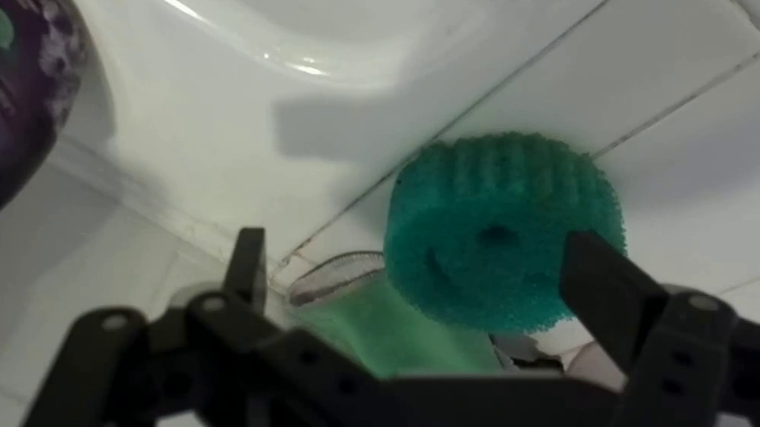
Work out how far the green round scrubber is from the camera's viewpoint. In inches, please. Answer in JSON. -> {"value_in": 8.3}
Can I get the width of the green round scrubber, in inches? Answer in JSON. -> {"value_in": 3.6}
